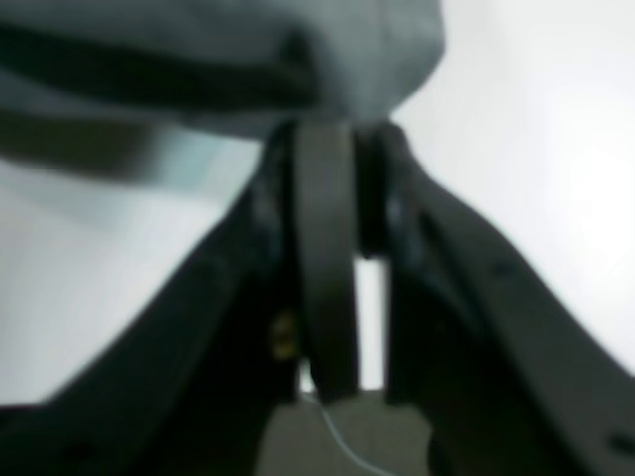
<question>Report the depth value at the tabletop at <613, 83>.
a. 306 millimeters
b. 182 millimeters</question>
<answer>b</answer>
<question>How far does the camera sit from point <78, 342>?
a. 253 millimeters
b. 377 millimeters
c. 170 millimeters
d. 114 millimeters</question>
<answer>c</answer>
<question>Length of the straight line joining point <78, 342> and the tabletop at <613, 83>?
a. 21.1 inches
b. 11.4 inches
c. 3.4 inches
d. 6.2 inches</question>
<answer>d</answer>
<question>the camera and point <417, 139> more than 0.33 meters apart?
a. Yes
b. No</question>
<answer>b</answer>
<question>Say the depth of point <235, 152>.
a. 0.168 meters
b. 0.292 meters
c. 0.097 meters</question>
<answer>a</answer>
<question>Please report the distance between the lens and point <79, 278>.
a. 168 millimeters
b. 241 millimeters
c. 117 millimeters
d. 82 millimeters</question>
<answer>a</answer>
